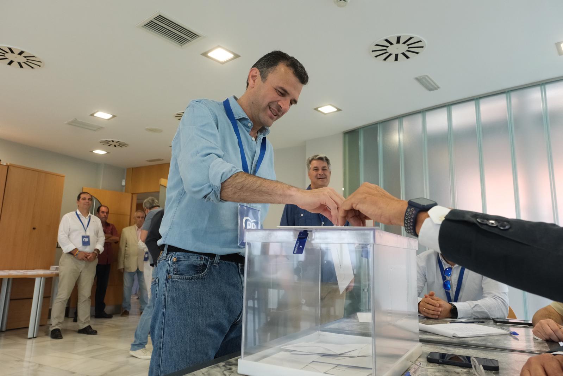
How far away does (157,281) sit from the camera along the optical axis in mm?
1096

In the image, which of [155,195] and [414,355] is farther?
[155,195]

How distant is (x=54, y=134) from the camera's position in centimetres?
596

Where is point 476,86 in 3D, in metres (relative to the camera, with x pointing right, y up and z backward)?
(2.14, 1.11, -4.18)

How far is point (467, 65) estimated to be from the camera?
146 inches

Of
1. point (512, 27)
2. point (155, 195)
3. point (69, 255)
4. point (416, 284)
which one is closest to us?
point (416, 284)

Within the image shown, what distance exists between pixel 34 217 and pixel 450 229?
5825 mm

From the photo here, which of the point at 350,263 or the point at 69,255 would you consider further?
the point at 69,255

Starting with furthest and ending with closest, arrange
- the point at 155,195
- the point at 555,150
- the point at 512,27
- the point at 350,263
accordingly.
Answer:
the point at 155,195 → the point at 555,150 → the point at 512,27 → the point at 350,263

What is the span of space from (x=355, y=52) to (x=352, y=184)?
2492 millimetres

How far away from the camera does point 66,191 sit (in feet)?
23.6

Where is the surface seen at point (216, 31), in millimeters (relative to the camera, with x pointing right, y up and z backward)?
(-543, 1307, -3201)

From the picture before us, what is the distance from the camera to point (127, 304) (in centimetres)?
634

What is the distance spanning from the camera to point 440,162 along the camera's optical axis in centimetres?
478

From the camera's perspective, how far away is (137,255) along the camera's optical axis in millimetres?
6363

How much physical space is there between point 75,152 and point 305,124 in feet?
14.7

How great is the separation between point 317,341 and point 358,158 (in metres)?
4.98

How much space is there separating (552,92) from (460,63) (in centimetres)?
122

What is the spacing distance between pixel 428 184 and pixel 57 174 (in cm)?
513

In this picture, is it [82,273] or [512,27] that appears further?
[82,273]

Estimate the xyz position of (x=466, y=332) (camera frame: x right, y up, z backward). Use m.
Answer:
(0.60, -0.46, -1.23)

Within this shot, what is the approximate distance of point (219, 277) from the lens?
3.60 ft

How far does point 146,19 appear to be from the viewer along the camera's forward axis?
9.93 feet
